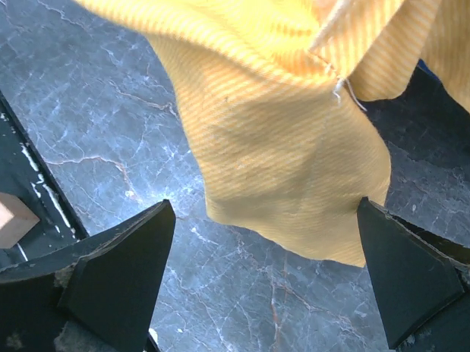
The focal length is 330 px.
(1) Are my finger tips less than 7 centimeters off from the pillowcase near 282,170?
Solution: Yes.
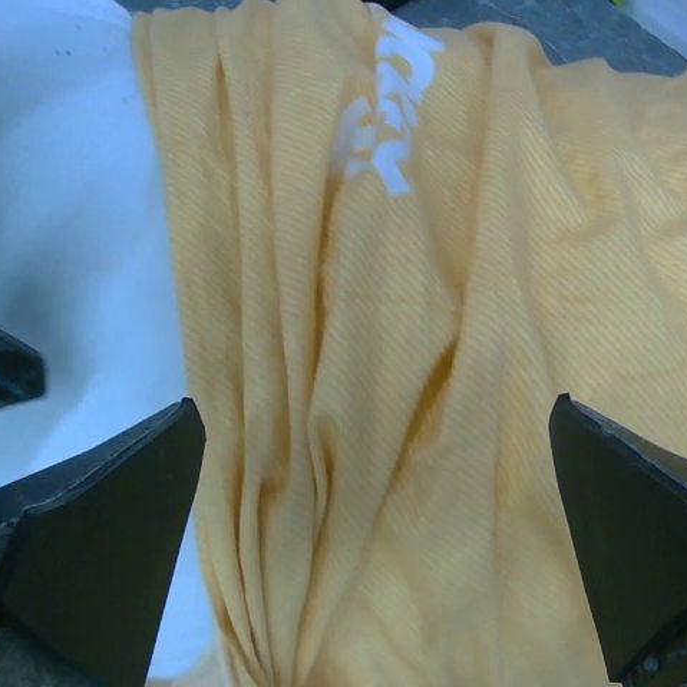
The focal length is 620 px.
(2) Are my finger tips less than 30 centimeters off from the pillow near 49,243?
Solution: Yes.
